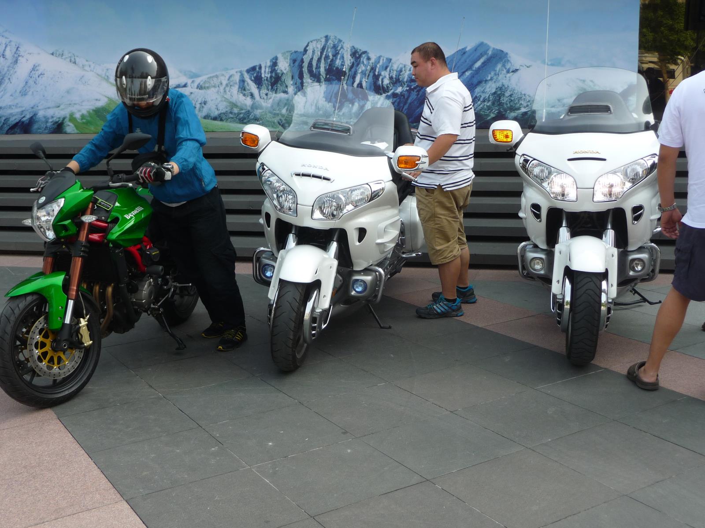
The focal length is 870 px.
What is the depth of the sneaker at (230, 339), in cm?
505.2
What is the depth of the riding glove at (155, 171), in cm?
429.0
